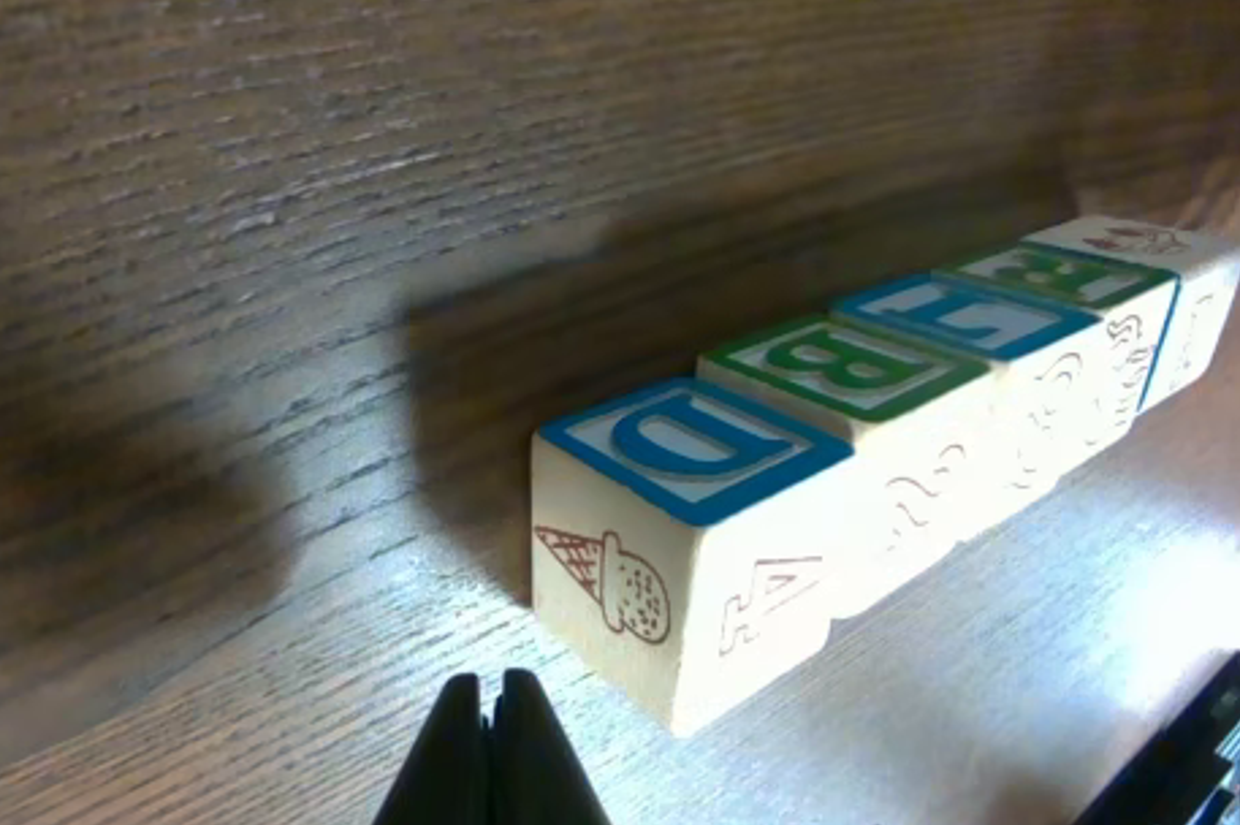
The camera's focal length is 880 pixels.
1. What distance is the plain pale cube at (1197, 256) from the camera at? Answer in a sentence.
Its depth is about 0.157 m.
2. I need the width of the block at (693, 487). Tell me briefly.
0.041 m, roughly.
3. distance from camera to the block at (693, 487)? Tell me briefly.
Maybe 0.100 m.
